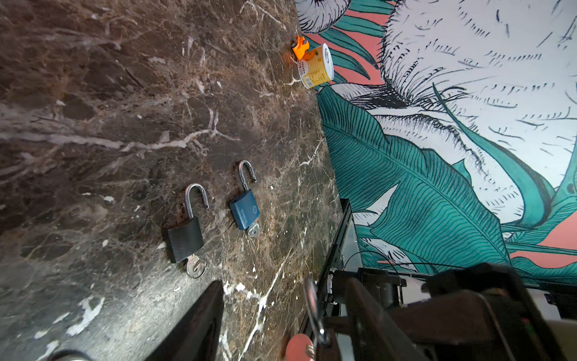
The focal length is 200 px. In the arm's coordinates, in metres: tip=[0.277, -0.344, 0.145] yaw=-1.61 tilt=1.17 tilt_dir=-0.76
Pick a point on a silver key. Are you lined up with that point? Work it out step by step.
Silver key: pixel (197, 268)
Going straight down, the gripper lands at: (140, 271)
Gap right in the image ≈ 0.048 m
Gap up in the image ≈ -0.003 m
Image right, in the arm's axes = (cos(yaw), sin(yaw)) = (cos(-1.61), sin(-1.61)) = (-0.039, -0.999)
Image up, in the arm's axes = (-sin(yaw), cos(yaw)) = (0.999, -0.039)
Move = gap right · image right + gap up · image up = 0.048 · (-0.039, -0.999) + (-0.003) · (0.999, -0.039) = (-0.005, -0.048) m
Goal = tip + move = (0.277, -0.344) + (-0.005, -0.048) = (0.272, -0.392) m
Length of the move = √((-0.005)² + (-0.048)²) = 0.048 m
Lined up (within 0.02 m)? 0.048 ≥ 0.02, so no
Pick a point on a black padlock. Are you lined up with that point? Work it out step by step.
Black padlock: pixel (184, 239)
Going straight down, the gripper lands at: (140, 271)
Gap right in the image ≈ 0.025 m
Gap up in the image ≈ 0.022 m
Image right, in the arm's axes = (cos(yaw), sin(yaw)) = (cos(-1.61), sin(-1.61)) = (-0.039, -0.999)
Image up, in the arm's axes = (-sin(yaw), cos(yaw)) = (0.999, -0.039)
Move = gap right · image right + gap up · image up = 0.025 · (-0.039, -0.999) + 0.022 · (0.999, -0.039) = (0.021, -0.026) m
Goal = tip + move = (0.277, -0.344) + (0.021, -0.026) = (0.298, -0.370) m
Length of the move = √(0.021² + (-0.026)²) = 0.033 m
Lined up (within 0.02 m)? 0.033 ≥ 0.02, so no
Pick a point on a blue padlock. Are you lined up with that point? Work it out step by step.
Blue padlock: pixel (245, 212)
Going straight down, the gripper lands at: (140, 271)
Gap right in the image ≈ 0.099 m
Gap up in the image ≈ 0.052 m
Image right, in the arm's axes = (cos(yaw), sin(yaw)) = (cos(-1.61), sin(-1.61)) = (-0.039, -0.999)
Image up, in the arm's axes = (-sin(yaw), cos(yaw)) = (0.999, -0.039)
Move = gap right · image right + gap up · image up = 0.099 · (-0.039, -0.999) + 0.052 · (0.999, -0.039) = (0.048, -0.101) m
Goal = tip + move = (0.277, -0.344) + (0.048, -0.101) = (0.325, -0.445) m
Length of the move = √(0.048² + (-0.101)²) = 0.112 m
Lined up (within 0.02 m)? 0.112 ≥ 0.02, so no
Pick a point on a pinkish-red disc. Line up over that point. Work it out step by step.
Pinkish-red disc: pixel (298, 347)
Going straight down, the gripper lands at: (140, 271)
Gap right in the image ≈ 0.228 m
Gap up in the image ≈ -0.120 m
Image right, in the arm's axes = (cos(yaw), sin(yaw)) = (cos(-1.61), sin(-1.61)) = (-0.039, -0.999)
Image up, in the arm's axes = (-sin(yaw), cos(yaw)) = (0.999, -0.039)
Move = gap right · image right + gap up · image up = 0.228 · (-0.039, -0.999) + (-0.120) · (0.999, -0.039) = (-0.129, -0.223) m
Goal = tip + move = (0.277, -0.344) + (-0.129, -0.223) = (0.148, -0.567) m
Length of the move = √((-0.129)² + (-0.223)²) = 0.258 m
Already lined up (within 0.02 m)? 0.258 ≥ 0.02, so no
